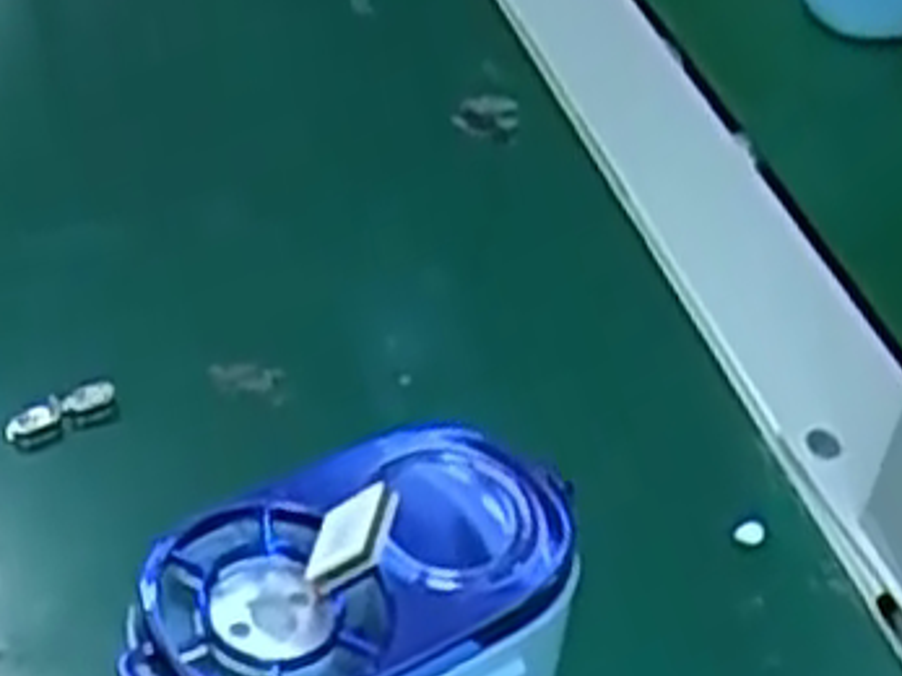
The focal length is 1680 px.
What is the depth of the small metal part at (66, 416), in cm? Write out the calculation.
Edges: (4, 437), (116, 391)
Real span ≈ 2.7 cm
Apparent span = √((116 − 4)² + (437 − 391)²) = 121 px
Depth = focal length × real span / apparent span = 1680 × 2.7 / 121 = 37.5 cm
